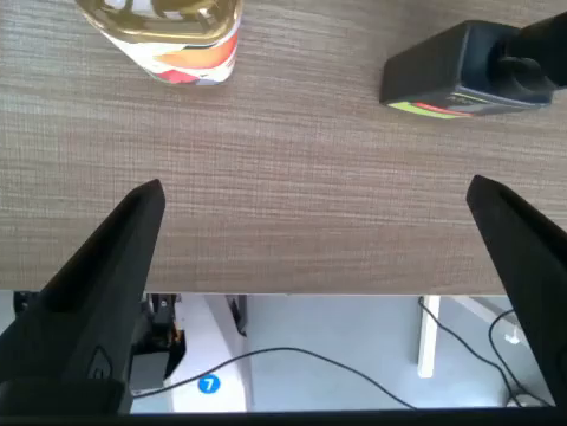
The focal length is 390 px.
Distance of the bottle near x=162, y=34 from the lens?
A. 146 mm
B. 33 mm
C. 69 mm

A.

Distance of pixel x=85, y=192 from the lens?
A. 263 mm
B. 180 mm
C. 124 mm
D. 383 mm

A.

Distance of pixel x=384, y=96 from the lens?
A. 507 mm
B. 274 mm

B.

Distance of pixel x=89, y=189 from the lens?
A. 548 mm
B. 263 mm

B.

